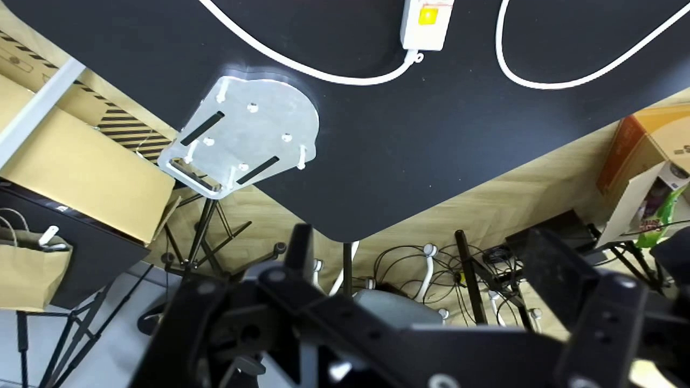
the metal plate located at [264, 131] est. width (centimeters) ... 16.4
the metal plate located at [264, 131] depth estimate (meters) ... 0.602
